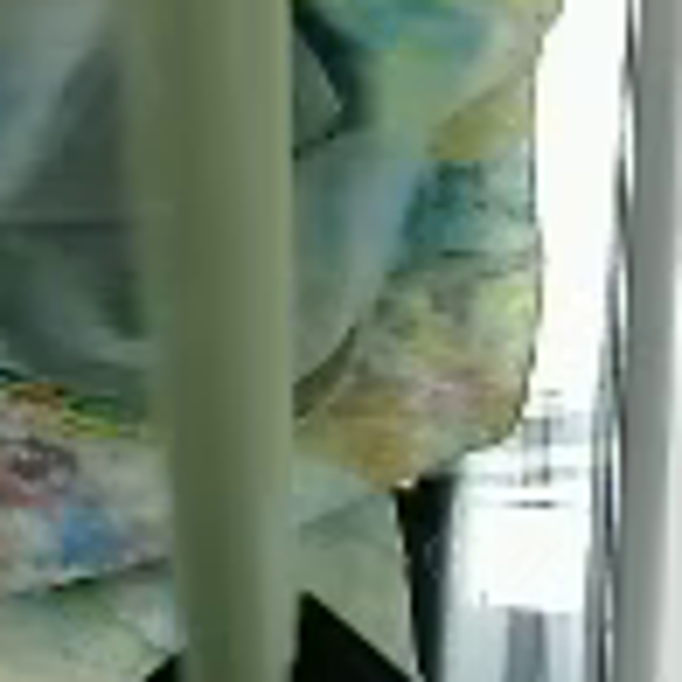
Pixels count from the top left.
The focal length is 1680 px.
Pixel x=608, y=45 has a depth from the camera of 35 cm.
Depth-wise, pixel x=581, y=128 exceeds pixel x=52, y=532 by 10 cm.
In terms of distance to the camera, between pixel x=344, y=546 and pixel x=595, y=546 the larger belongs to pixel x=595, y=546.
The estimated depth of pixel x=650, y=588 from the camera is 33 cm.
